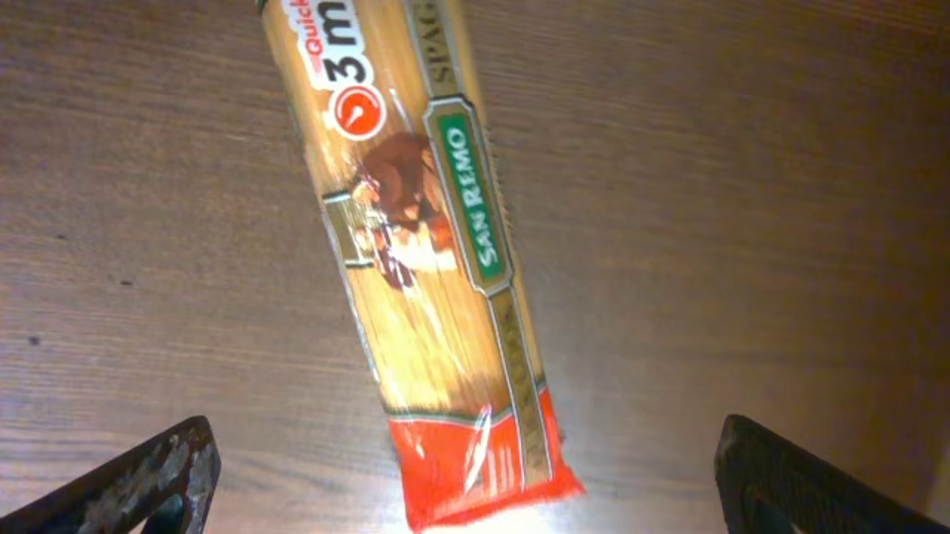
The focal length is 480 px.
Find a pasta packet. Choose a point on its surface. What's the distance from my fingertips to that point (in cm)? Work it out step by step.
Where the fingertips would meet: pixel (469, 442), depth ≈ 9.5 cm
Pasta packet: pixel (371, 54), depth ≈ 17.5 cm
Ahead = object depth - fingertip depth = 17.5 - 9.5 = 8.0 cm
Right of the fingertips ≈ -3.6 cm
Down from the fingertips ≈ -11.2 cm
Total distance = √(ahead² + right² + down²) = √(8.0² + (-3.6)² + (-11.2)²) = 14.2 cm
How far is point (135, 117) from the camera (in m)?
0.20
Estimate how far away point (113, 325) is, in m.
0.21
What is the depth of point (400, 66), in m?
0.18
